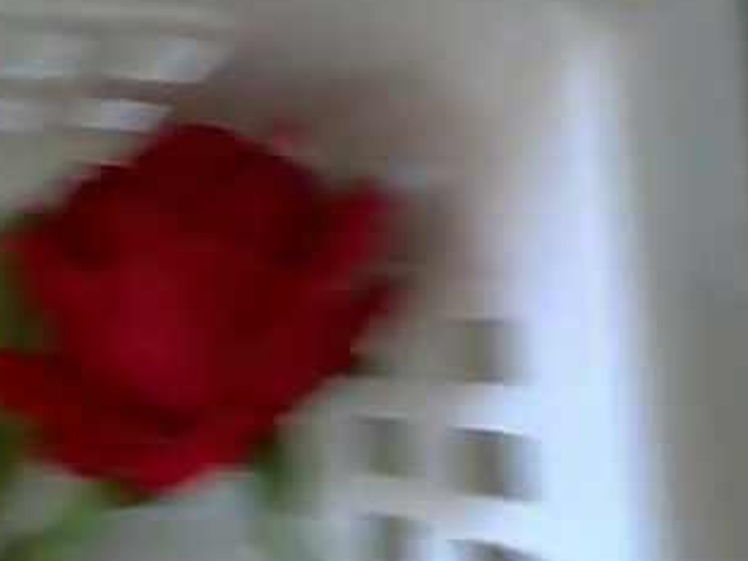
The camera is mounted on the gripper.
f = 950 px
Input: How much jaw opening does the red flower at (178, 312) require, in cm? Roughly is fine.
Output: 7
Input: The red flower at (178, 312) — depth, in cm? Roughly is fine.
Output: 17
